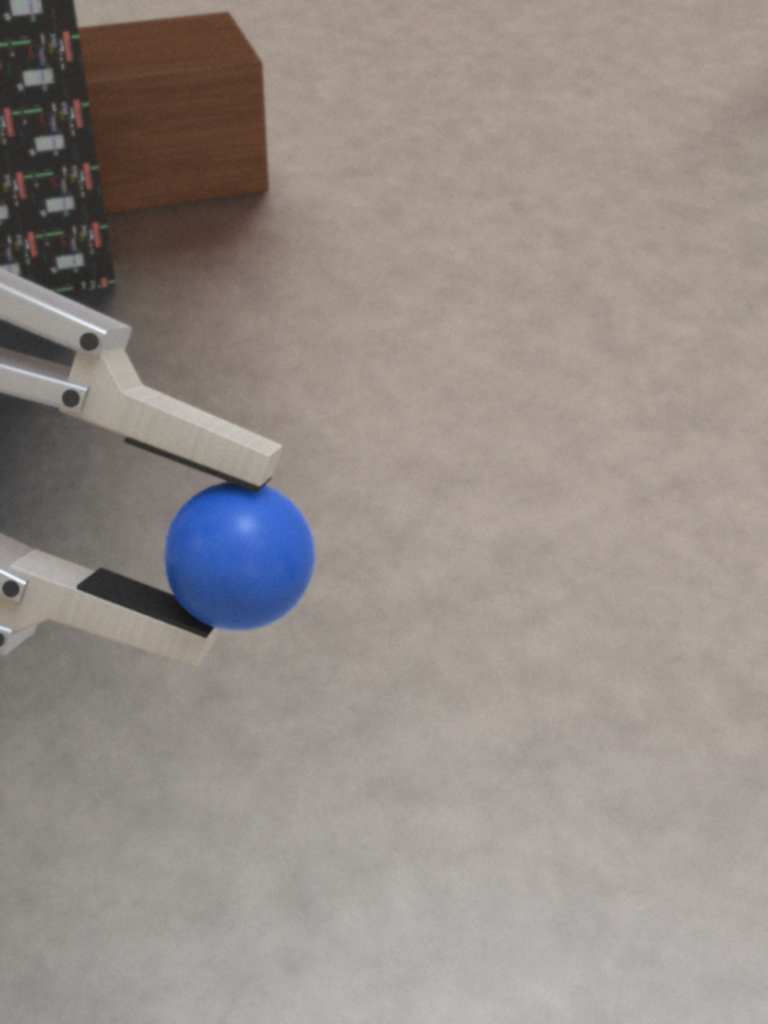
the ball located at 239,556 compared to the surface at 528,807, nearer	The ball located at 239,556
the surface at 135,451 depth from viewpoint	1.7 metres
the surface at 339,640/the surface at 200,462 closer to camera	The surface at 200,462
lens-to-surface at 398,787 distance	1.3 metres
